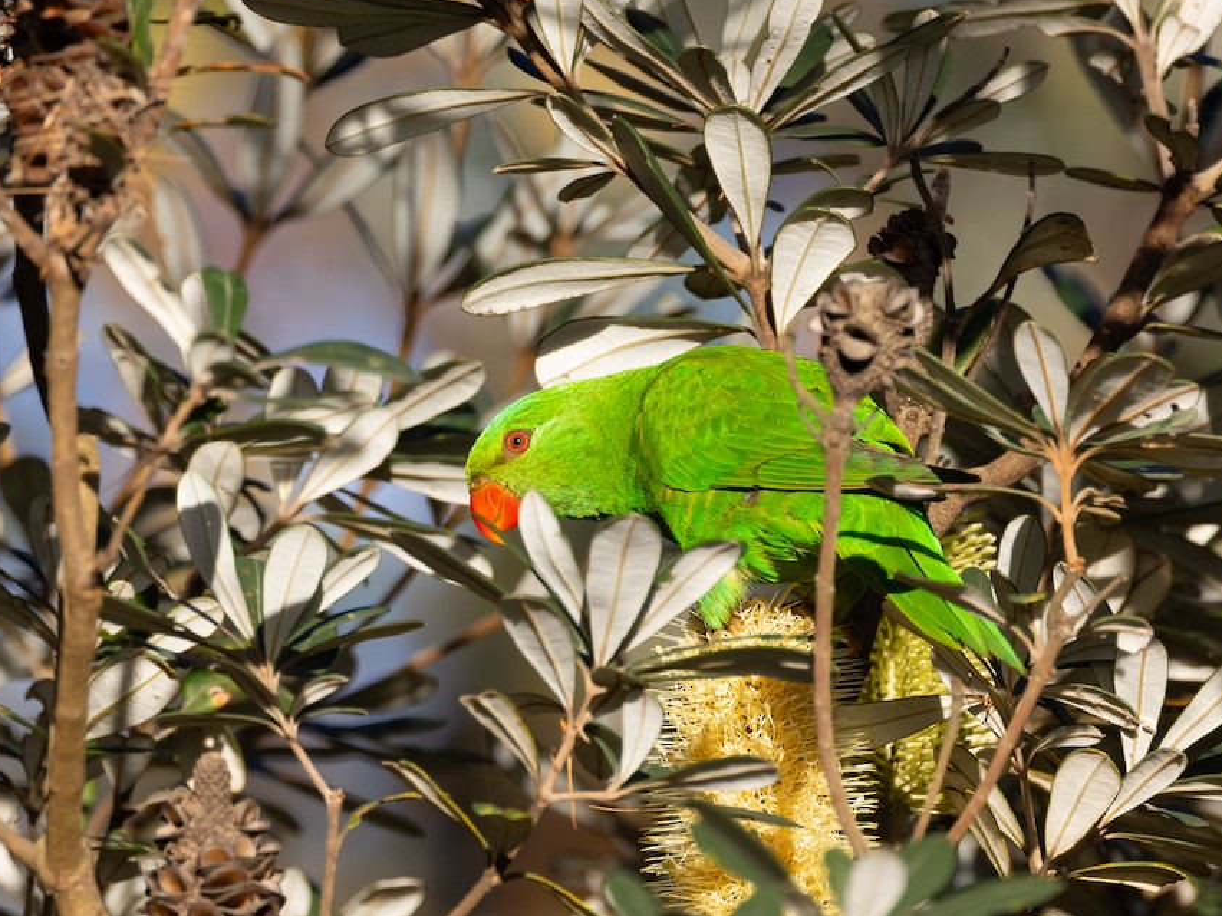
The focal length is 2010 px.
Q1. What's the camera depth reading for the banksia flower at column 766, row 738? Tell me briefly.
A1. 62 centimetres from the camera.

Q2. how far the silver-backed leaf at column 560, row 282 from the banksia flower at column 766, row 738
Tell me briefly.
A2. Around 16 centimetres, point to point.

Q3. In this picture, how far from the camera is the silver-backed leaf at column 560, row 282? Tell me briefly.
A3. Around 63 centimetres.

Q4. Please determine how far apart the surface at column 1208, row 613 and the surface at column 76, row 221 are. Tell me briefly.
A4. Straight line: 41 centimetres.

Q5. Work out how far the surface at column 1208, row 613 is from the camera's viewpoint. Tell me briefly.
A5. The camera is 69 centimetres from the surface at column 1208, row 613.

